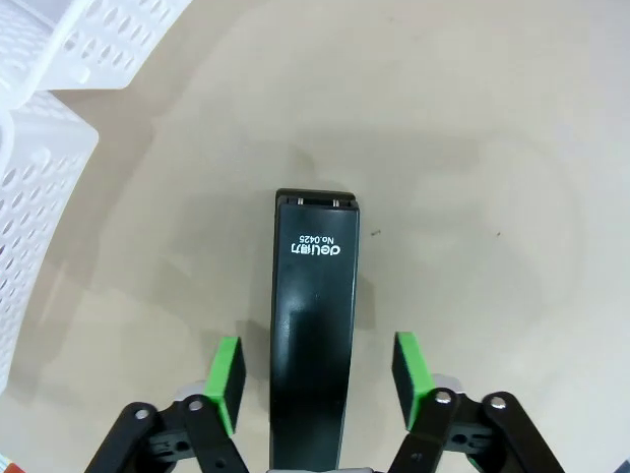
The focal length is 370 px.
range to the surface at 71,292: 6.3 inches
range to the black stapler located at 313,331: 4.7 inches
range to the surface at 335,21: 5.3 inches
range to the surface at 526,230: 6.3 inches
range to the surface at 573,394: 7.5 inches
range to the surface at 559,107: 5.7 inches
